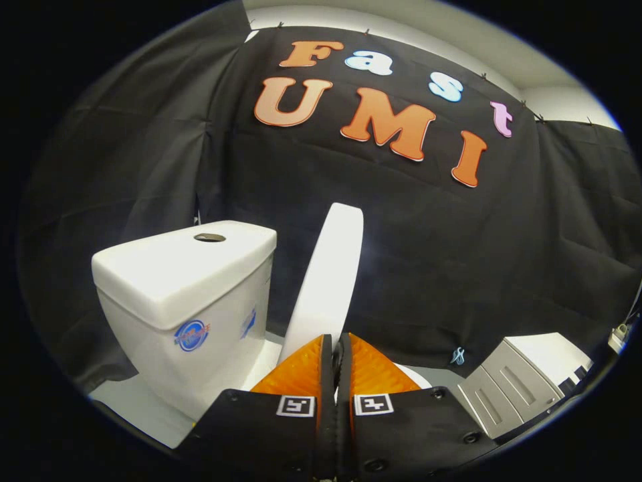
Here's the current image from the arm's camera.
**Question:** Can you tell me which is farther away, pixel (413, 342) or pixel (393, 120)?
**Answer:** pixel (413, 342)

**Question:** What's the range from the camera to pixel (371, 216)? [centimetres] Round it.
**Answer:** 96 cm

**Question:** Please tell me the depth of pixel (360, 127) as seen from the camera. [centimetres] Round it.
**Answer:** 88 cm

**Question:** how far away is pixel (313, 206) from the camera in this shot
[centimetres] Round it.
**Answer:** 98 cm

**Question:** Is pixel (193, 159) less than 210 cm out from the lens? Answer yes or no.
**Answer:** yes

